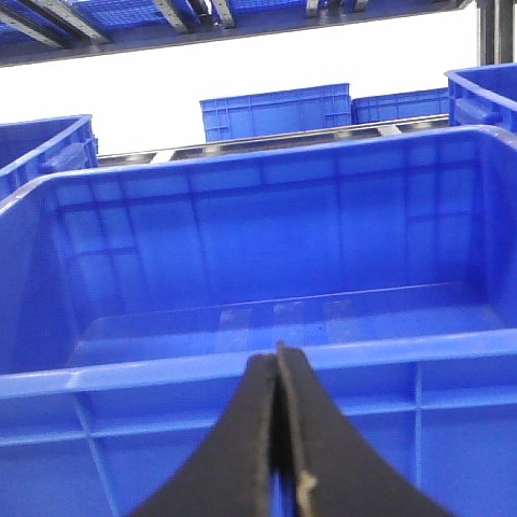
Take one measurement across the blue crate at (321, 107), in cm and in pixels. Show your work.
True size ~ 42.9 cm
Opposite edges: (203, 121), (349, 104)
Size in the image = sqrt((349 - 203)**2 + (121 - 104)**2) = 147 px
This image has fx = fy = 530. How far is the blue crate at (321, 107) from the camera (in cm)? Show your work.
Distance from the camera = focal length * true size / size in the image = 530 * 42.9 / 147 = 154.7 cm
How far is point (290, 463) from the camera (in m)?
0.086
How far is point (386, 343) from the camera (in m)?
0.212
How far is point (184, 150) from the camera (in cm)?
120.0
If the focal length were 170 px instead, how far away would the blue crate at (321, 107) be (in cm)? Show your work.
Distance from the camera = focal length * true size / size in the image = 170 * 42.9 / 147 = 49.6 cm
